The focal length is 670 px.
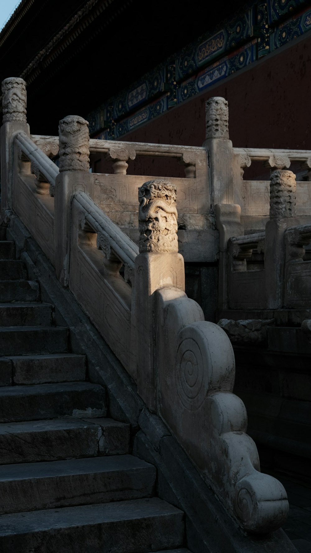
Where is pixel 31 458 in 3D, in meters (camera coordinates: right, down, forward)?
(-0.70, 1.03, 3.76)

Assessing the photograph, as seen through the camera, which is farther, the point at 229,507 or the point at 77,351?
the point at 77,351

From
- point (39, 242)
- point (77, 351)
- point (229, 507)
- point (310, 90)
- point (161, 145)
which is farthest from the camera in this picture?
point (310, 90)

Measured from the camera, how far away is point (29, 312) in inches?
203

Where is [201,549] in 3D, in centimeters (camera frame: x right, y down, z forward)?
(23, 135, 328)

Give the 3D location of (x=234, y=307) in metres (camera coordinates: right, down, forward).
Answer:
(0.82, 0.33, 6.89)

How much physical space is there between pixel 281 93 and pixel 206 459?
22.1 ft

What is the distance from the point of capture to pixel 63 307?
5.21 meters

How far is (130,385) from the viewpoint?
4199 mm

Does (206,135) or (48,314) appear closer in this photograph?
(48,314)

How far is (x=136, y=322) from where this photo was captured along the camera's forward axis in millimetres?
4129

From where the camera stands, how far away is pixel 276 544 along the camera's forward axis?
3.03 m

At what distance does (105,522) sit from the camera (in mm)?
3240

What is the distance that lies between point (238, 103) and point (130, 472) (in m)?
7.32

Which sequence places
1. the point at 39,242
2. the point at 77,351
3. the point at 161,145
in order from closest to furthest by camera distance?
1. the point at 77,351
2. the point at 39,242
3. the point at 161,145

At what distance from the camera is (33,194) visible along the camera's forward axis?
6.23 metres

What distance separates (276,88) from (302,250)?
3.99 m

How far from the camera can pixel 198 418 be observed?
136 inches

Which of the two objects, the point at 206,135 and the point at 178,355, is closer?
the point at 178,355

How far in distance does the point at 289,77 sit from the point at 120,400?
6134mm

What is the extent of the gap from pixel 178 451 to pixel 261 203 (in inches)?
179

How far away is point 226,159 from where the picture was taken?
736 centimetres

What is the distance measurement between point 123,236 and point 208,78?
21.9ft
